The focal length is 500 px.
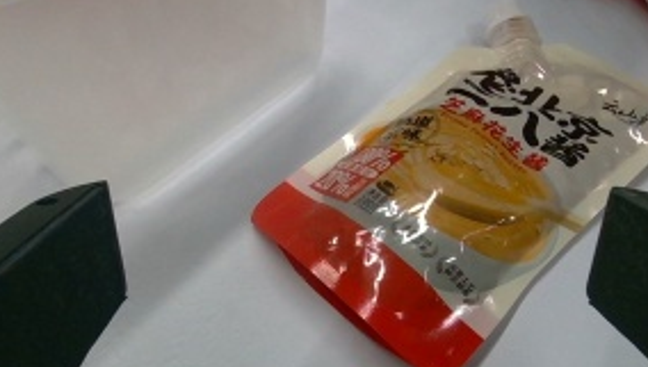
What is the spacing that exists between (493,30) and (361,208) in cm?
12.1

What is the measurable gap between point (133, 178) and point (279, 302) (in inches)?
2.99

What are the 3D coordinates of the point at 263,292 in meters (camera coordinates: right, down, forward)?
(-0.021, 0.038, 0.169)

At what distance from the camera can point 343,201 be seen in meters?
0.17

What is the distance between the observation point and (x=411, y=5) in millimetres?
277

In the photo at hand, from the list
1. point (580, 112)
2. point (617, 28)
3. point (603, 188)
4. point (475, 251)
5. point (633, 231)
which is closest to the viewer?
point (633, 231)

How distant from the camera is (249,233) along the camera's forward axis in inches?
7.30

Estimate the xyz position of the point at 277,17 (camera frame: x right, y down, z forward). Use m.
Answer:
(-0.018, -0.065, 0.199)

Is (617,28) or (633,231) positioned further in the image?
(617,28)

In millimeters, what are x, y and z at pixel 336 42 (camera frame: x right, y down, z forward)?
(6, -72, 260)

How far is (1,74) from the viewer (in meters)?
0.13

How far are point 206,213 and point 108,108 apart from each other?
5.3cm

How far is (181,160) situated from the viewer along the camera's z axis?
0.666 feet

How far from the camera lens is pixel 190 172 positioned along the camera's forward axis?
0.679 feet

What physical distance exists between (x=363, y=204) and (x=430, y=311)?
4.2cm

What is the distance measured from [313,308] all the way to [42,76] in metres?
0.11

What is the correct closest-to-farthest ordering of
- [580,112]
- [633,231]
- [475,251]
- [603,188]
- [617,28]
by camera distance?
[633,231], [475,251], [603,188], [580,112], [617,28]

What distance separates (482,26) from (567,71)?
2.42 inches

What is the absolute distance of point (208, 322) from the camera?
163mm

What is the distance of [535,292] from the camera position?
0.16 metres

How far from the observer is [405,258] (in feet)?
0.51

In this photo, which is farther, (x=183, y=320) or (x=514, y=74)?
(x=514, y=74)
